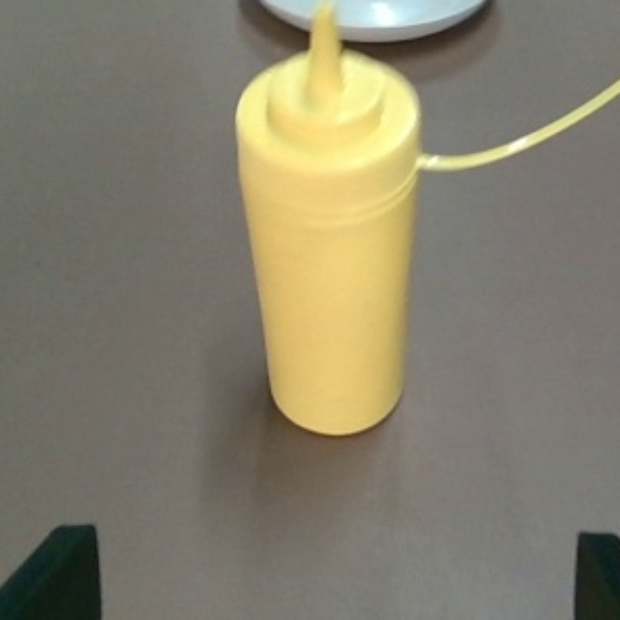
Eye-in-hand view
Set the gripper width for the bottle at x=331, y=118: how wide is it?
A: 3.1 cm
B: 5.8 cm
B
